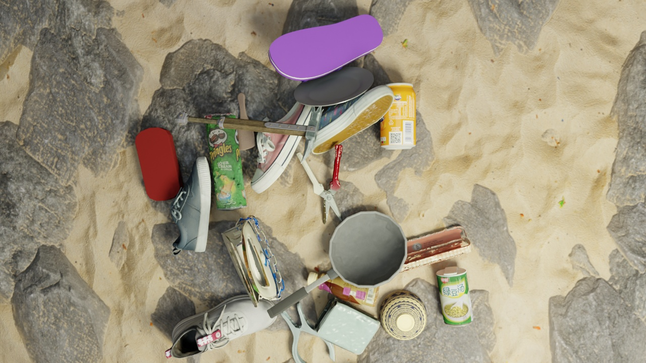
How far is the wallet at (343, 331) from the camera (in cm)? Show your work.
Edges: (322, 315), (371, 340)
Physical span parallel to the image plane: about 12.8 cm
Span in the image = sqrt((371 - 322)^2 + (340 - 315)^2) = 55 px
Focal length: about 460 px
Depth = focal length * physical span / span in the image = 460 * 12.8 / 55 = 107.1 cm
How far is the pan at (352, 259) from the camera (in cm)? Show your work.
Edges: (268, 309), (400, 271)
Physical span parallel to the image plane: about 31.2 cm
Span in the image = sqrt((400 - 268)^2 + (309 - 271)^2) = 137 px
Depth = focal length * physical span / span in the image = 460 * 31.2 / 137 = 104.8 cm
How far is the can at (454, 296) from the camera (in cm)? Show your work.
Edges: (449, 266), (458, 326)
Physical span parallel to the image plane: about 13.7 cm
Span in the image = sqrt((458 - 449)^2 + (326 - 266)^2) = 61 px
Depth = focal length * physical span / span in the image = 460 * 13.7 / 61 = 103.3 cm
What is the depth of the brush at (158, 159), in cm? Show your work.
Edges: (151, 127), (167, 200)
Physical span parallel to the image plane: about 17.7 cm
Span in the image = sqrt((167 - 151)^2 + (200 - 127)^2) = 75 px
Depth = focal length * physical span / span in the image = 460 * 17.7 / 75 = 108.6 cm
